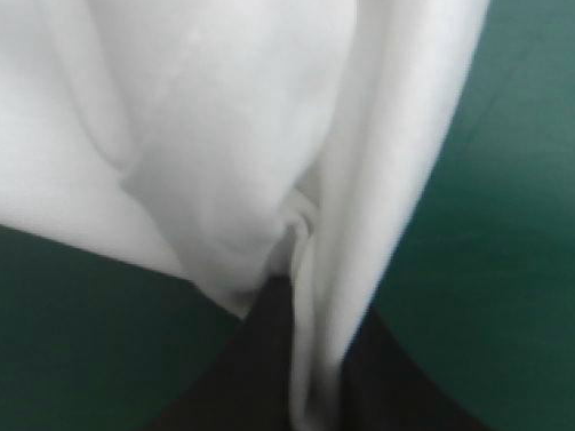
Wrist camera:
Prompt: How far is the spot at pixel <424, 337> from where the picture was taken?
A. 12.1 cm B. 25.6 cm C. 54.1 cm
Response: A

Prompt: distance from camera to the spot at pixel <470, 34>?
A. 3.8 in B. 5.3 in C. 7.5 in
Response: A

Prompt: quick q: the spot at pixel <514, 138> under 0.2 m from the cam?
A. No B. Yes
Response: B

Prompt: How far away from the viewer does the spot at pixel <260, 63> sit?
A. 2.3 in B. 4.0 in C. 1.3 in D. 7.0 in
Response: B

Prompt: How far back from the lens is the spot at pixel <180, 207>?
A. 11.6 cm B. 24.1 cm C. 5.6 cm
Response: A

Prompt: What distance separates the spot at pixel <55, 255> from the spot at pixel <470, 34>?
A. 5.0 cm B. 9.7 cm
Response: B

